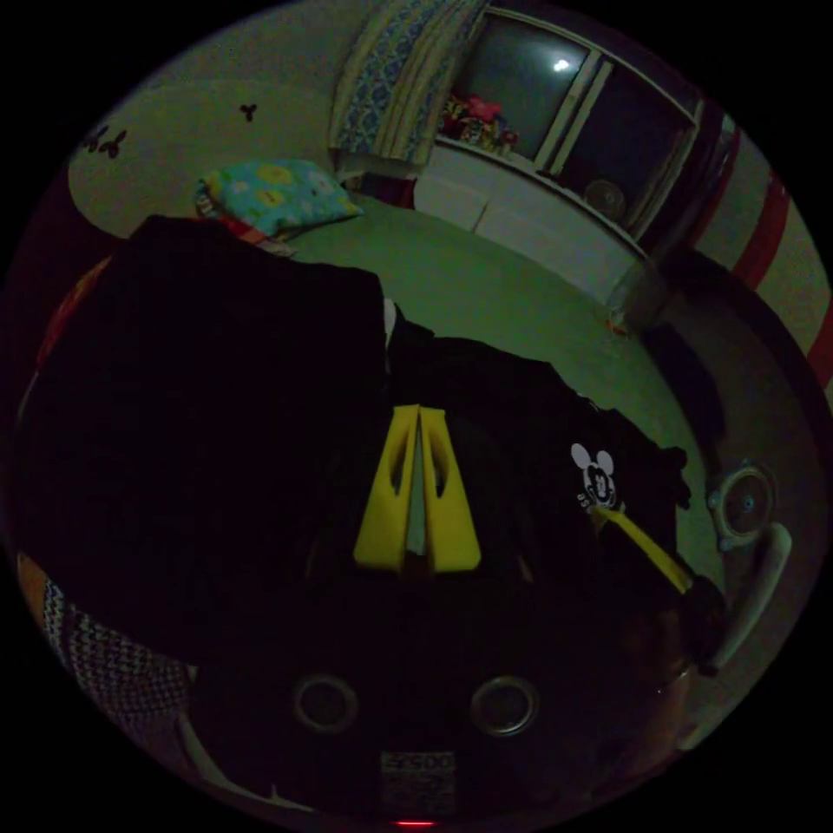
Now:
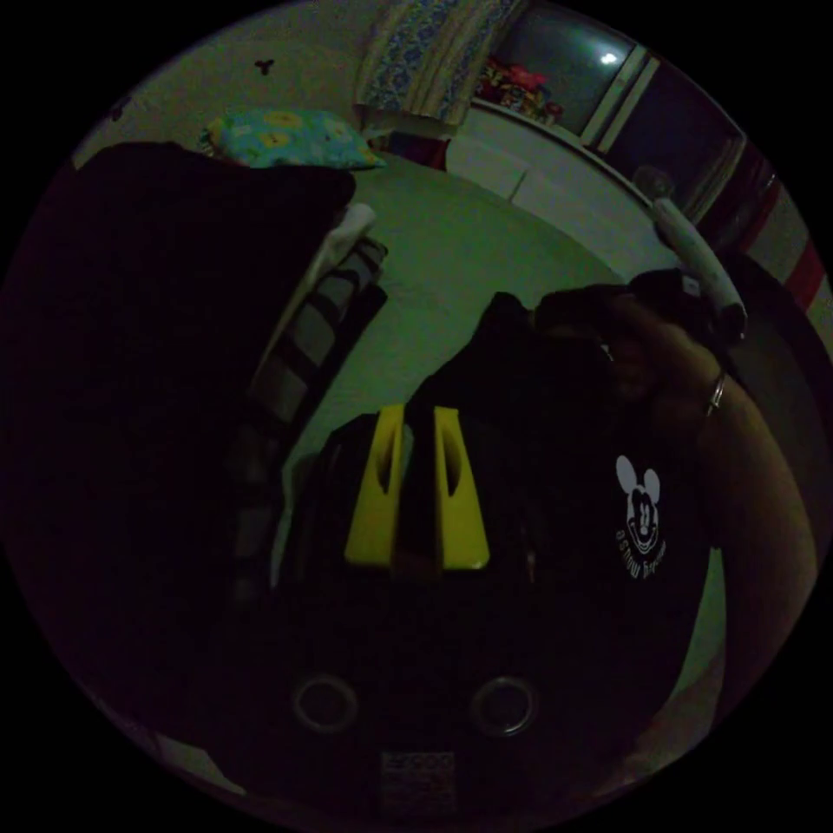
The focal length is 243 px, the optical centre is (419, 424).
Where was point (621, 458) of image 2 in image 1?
[576, 445]
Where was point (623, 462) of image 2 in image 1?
[577, 447]
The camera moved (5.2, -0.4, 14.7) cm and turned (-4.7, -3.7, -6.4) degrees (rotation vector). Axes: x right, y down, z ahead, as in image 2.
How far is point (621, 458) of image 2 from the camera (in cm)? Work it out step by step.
Same point in image 1: (576, 445)
Lens distortion: too large to triangulate
Estimated depth ≈ 28.7 cm
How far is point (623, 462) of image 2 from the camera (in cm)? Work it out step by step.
Same point in image 1: (577, 447)
Lens distortion: too large to triangulate
Estimated depth ≈ 28.5 cm
